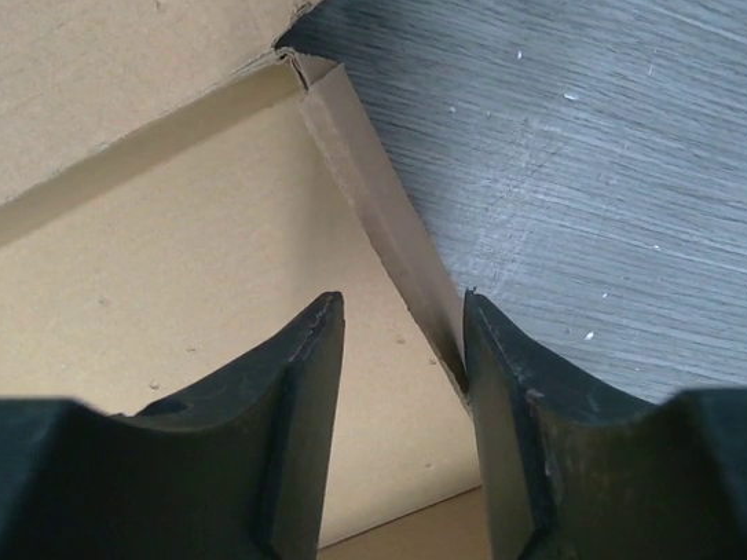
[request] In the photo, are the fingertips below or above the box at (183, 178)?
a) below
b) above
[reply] a
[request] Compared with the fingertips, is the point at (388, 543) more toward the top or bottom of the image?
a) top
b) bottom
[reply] b
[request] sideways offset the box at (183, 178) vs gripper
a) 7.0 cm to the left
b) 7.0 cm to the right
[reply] a
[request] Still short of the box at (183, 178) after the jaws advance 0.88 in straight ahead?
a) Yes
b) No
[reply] a
